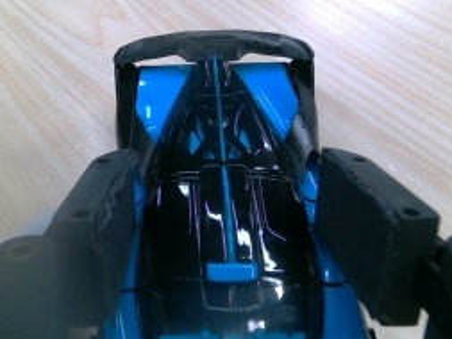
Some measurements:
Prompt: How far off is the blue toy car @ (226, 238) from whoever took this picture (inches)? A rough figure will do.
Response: It's 3 inches away.

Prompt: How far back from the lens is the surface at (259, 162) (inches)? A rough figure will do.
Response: The surface at (259, 162) sits about 4 inches away.

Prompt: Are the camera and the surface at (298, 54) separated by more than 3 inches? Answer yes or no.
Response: Yes

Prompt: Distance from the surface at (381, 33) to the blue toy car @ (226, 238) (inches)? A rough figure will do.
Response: Estimated: 6 inches.

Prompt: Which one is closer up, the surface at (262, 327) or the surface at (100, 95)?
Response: It looks like the surface at (262, 327) is nearer.

